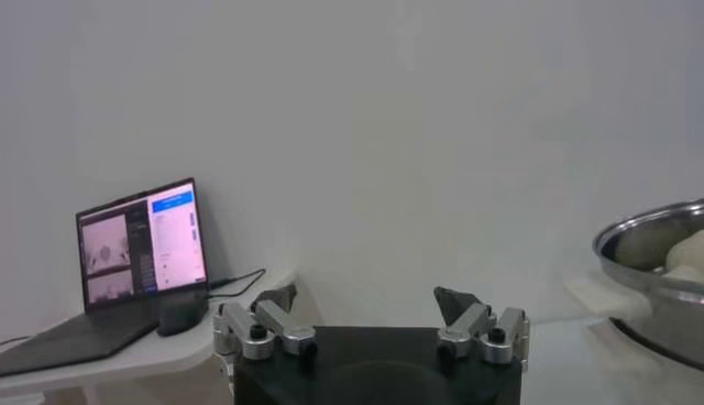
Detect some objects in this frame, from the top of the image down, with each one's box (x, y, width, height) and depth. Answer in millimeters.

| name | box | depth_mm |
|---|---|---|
| black laptop | [0, 178, 207, 198] | 814 |
| silver metal pot | [593, 199, 111, 171] | 445 |
| black computer mouse | [157, 296, 51, 41] | 572 |

